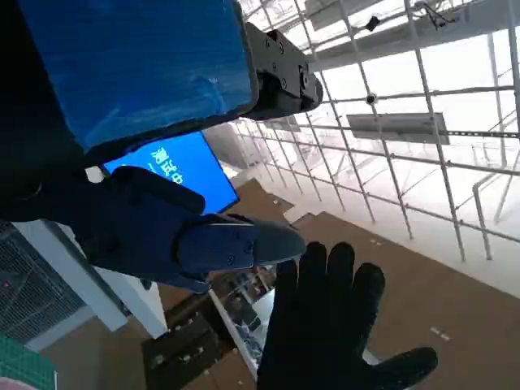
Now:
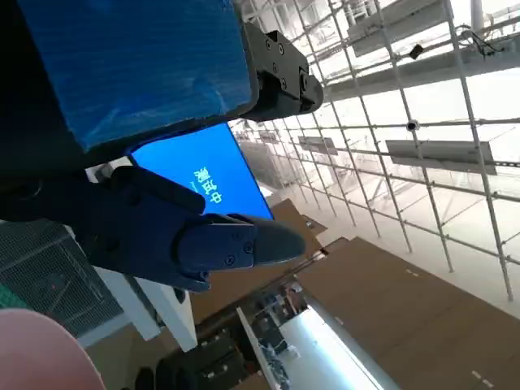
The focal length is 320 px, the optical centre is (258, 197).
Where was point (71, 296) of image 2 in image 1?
[26, 293]
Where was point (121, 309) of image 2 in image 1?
[84, 303]
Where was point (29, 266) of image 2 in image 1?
out of view
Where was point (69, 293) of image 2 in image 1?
[24, 291]
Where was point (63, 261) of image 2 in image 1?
[14, 257]
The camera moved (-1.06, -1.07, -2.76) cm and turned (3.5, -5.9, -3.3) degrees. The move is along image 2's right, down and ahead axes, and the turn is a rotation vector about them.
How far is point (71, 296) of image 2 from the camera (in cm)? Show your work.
In image 1: (26, 293)
Lens distortion: small
Without the rotation = (26, 293) rotated by (-3.5, 5.9, 3.3) degrees = (64, 295)
Shift in x = 64 − 71 = -7 px, too small to triangulate
Depth by eye ≈ 120.1 cm
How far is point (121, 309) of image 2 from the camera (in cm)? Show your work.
In image 1: (84, 303)
Lens distortion: small
Without the rotation = (84, 303) rotated by (-3.5, 5.9, 3.3) degrees = (115, 310)
Shift in x = 115 − 121 = -6 px, too small to triangulate
Depth by eye ≈ 121.8 cm
